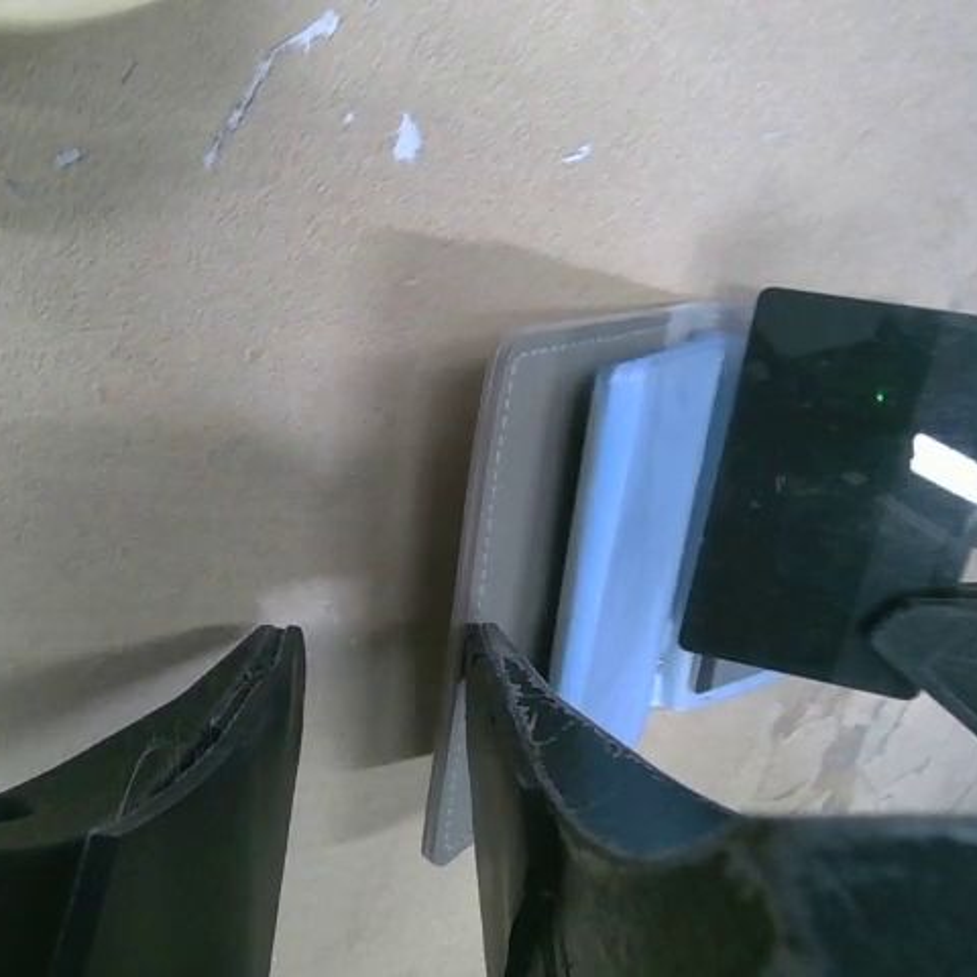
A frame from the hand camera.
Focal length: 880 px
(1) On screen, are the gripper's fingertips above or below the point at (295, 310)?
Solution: The gripper's fingertips appear below the point at (295, 310) in the frame.
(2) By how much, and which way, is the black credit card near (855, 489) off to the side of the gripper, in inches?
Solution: 3.8 inches to the right, more or less.
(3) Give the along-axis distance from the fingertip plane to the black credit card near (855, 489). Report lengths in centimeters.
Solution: 4.2 centimeters forward.
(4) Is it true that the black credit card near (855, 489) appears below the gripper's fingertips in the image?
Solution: No.
